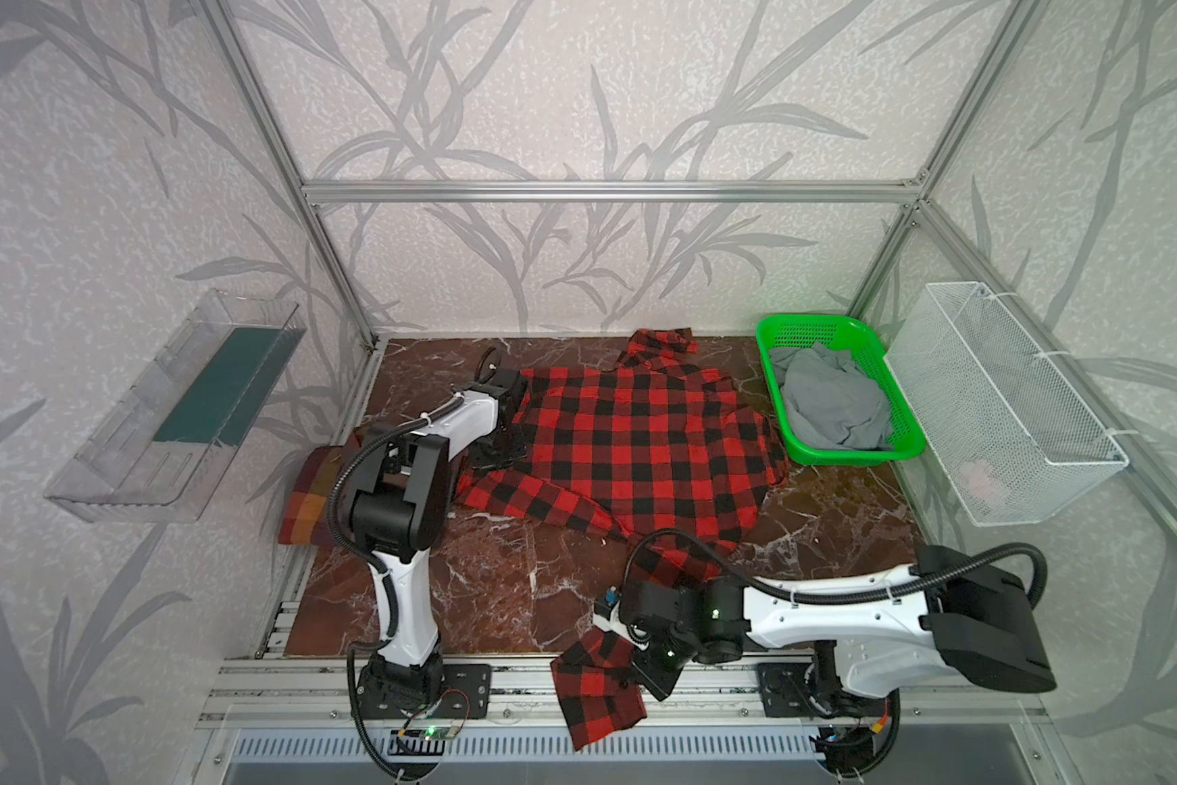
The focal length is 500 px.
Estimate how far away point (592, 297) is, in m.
1.208
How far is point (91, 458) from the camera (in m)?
0.582
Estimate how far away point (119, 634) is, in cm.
61.6
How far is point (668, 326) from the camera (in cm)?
127.5
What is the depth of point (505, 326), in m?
1.272
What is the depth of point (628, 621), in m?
0.624
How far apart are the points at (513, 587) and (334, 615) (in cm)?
30.0
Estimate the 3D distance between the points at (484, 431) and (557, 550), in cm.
31.5
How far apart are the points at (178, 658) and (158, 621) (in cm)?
7.3
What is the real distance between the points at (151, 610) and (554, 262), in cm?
89.7
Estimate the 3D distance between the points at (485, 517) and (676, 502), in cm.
36.4
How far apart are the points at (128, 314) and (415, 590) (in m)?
0.503
